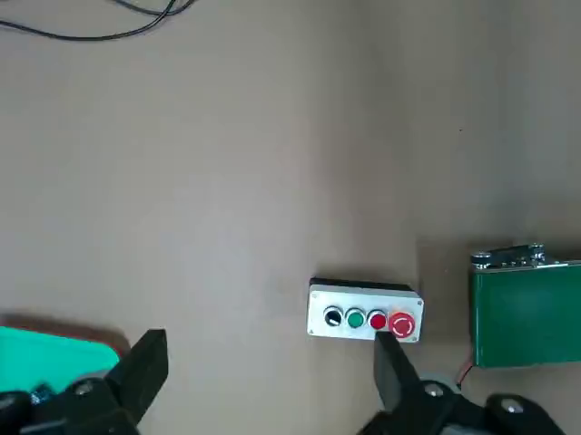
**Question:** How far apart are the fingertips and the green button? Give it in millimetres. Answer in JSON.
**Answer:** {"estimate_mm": 388}

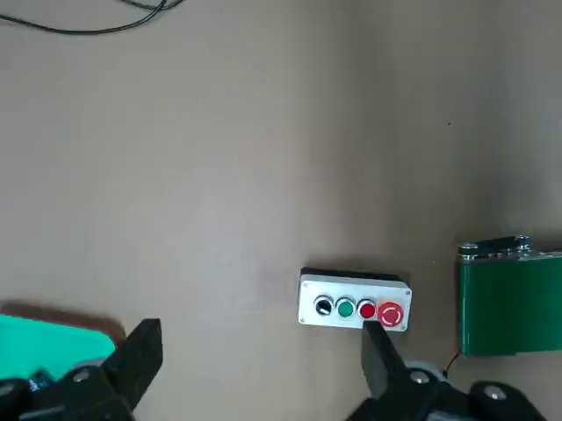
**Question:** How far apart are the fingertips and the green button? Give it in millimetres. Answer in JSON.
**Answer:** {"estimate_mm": 385}

